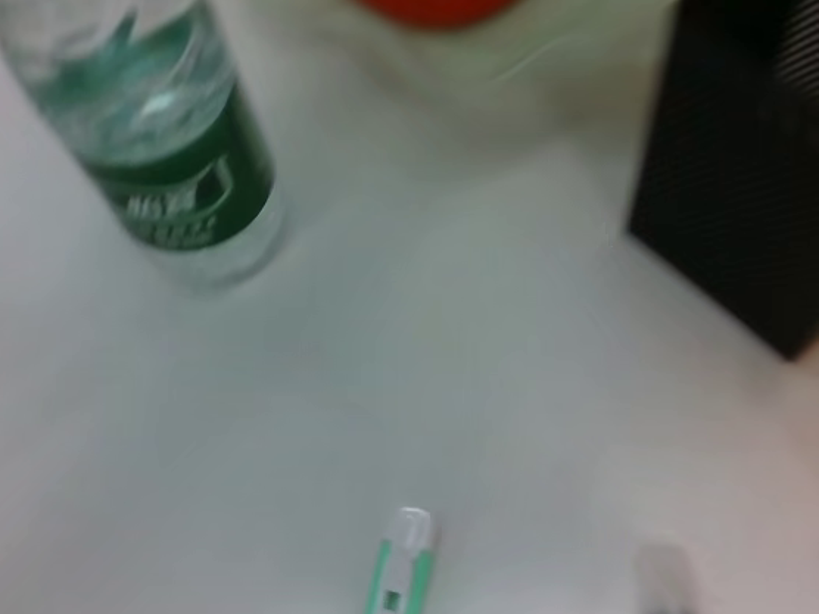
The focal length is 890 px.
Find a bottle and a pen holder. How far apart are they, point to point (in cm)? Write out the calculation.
Bottle: pixel (164, 142), depth ≈ 25.7 cm
Pen holder: pixel (746, 171), depth ≈ 24.3 cm
Gap across the image ≈ 16.0 cm
Depth gap = 25.7 − 24.3 = 1.4 cm
Distance = √(gap across the image² + depth gap²) = √(16.0² + 1.4²) = 16.1 cm
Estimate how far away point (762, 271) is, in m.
0.266
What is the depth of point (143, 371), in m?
0.315
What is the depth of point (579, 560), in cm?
26.8
